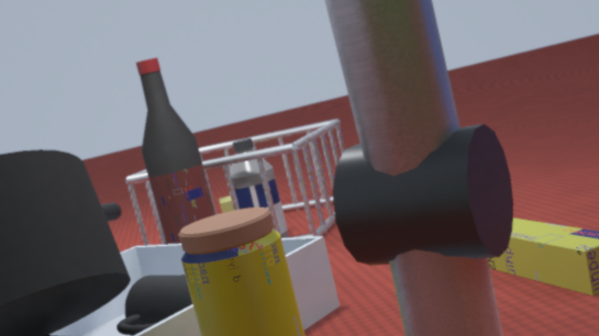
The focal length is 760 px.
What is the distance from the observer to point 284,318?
526mm

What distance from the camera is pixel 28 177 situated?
23.64 inches

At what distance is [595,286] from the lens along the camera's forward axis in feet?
2.112

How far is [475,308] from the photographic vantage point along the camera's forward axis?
332 mm

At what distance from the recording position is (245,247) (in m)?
0.514

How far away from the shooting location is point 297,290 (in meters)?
0.722

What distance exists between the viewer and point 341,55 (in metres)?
0.330

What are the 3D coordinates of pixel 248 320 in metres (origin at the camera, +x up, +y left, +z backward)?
(-0.104, 0.035, -0.514)

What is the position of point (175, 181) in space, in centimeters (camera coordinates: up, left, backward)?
(-1.8, 16.4, -99.4)

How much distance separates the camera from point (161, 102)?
100.5cm

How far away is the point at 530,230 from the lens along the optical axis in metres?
0.738
